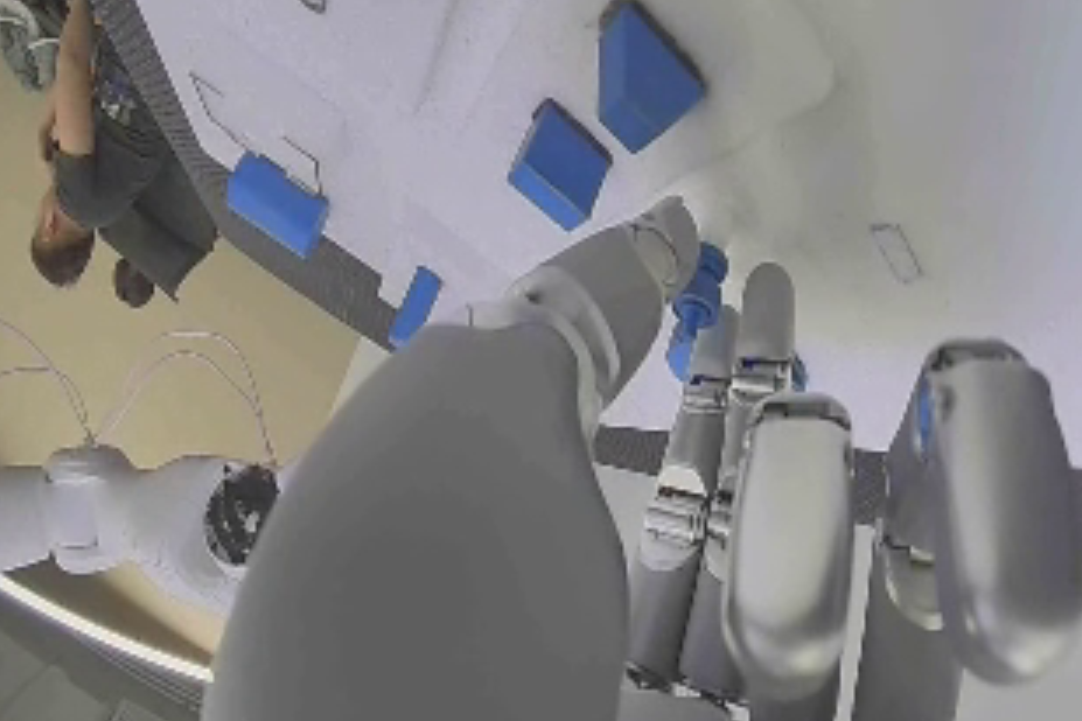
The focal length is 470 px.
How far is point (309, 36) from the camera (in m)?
0.12
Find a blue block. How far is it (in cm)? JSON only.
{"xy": [562, 166], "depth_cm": 11.0}
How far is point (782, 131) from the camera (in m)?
0.09
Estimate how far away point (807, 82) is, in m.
0.08
